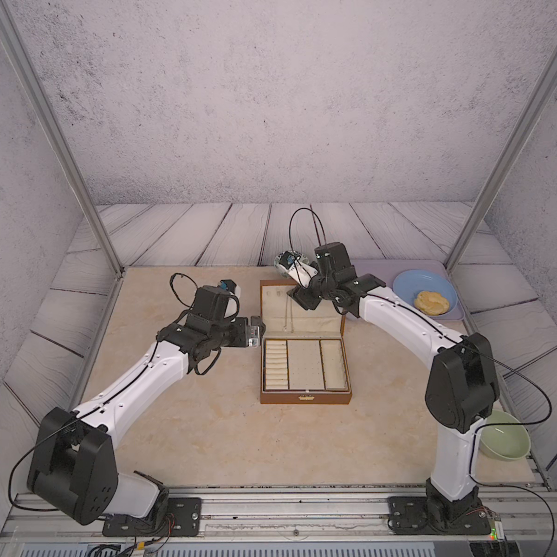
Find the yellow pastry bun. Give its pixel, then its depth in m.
(429, 302), 1.083 m
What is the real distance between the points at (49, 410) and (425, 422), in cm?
95.1
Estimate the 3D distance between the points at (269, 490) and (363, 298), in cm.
50.5
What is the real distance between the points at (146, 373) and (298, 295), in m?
0.406
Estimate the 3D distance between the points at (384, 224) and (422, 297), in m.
0.262
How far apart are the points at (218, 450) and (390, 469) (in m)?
0.404
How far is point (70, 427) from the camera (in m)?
0.448
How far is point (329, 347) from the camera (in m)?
0.968
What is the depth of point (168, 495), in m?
0.692
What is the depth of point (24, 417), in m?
0.793
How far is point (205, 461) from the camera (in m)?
0.830
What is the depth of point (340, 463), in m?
0.828
